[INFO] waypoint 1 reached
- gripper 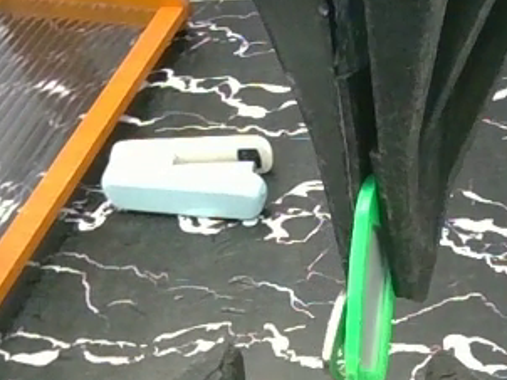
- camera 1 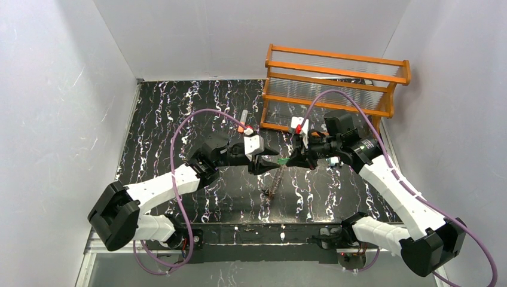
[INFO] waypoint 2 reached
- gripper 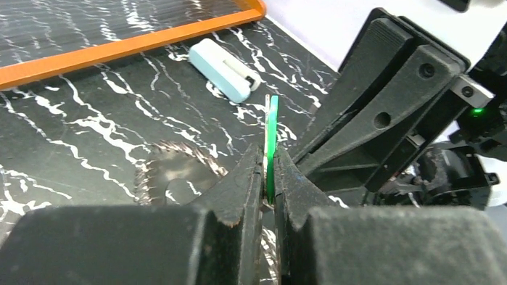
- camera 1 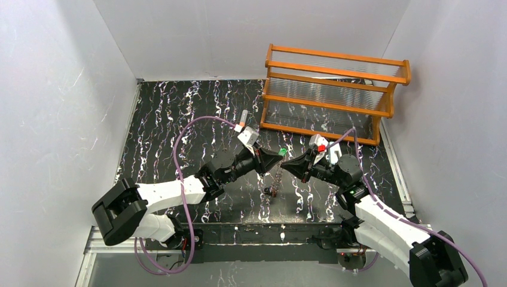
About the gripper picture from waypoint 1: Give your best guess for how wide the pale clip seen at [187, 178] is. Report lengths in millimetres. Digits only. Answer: 50
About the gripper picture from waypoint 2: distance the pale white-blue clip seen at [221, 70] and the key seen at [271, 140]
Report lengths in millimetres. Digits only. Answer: 322
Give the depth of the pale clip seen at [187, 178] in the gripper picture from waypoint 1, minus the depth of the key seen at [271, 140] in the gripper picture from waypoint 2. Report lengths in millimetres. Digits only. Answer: 324
